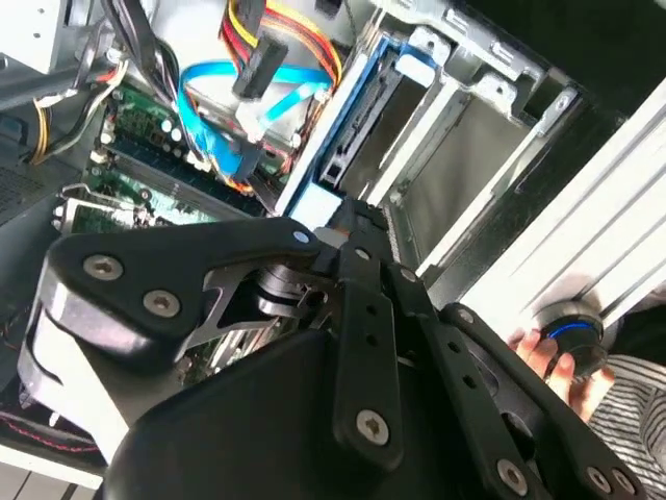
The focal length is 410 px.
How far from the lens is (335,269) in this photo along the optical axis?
110 mm

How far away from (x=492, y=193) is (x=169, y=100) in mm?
208

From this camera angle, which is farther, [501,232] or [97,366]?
[501,232]

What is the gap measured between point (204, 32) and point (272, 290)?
0.280m

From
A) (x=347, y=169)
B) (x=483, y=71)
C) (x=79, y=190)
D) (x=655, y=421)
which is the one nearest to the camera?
(x=483, y=71)

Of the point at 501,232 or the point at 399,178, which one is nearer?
the point at 501,232

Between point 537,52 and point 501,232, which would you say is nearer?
point 537,52

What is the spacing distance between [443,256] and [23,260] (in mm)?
330

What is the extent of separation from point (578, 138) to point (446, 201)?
0.113m

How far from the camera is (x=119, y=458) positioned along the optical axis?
0.172 feet

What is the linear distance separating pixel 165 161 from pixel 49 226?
11.7 centimetres

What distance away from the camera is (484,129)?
267 millimetres

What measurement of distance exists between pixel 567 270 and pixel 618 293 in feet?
0.219

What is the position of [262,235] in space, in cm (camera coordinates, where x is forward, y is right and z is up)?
(10.4, -1.7, 0.3)

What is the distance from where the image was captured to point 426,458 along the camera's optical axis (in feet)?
0.233

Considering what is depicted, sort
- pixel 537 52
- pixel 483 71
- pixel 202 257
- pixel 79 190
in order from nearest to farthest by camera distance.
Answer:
pixel 202 257
pixel 537 52
pixel 483 71
pixel 79 190

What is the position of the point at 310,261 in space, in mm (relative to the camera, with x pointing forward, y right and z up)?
(110, -5, -4)

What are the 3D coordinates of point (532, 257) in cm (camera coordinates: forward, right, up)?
(40.3, 19.7, -0.9)

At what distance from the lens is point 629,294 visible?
1.384ft

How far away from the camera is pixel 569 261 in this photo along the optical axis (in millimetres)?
406

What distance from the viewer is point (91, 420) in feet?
0.218

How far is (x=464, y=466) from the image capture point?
0.069 m

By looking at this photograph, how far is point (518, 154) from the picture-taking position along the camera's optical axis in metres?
0.180
